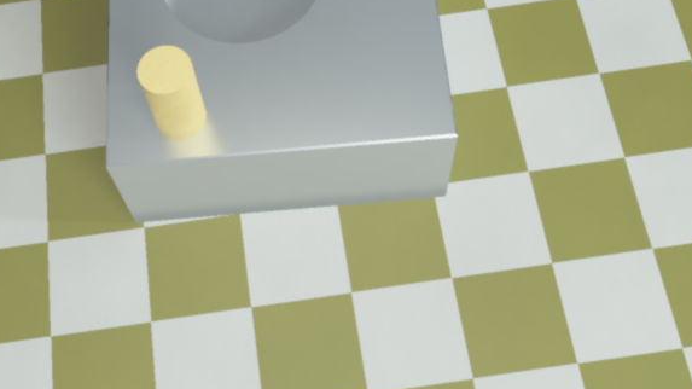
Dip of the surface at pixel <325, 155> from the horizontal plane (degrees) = 90
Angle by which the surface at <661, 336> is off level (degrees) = 0
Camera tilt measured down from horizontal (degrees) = 68
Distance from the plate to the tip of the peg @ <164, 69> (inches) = 1
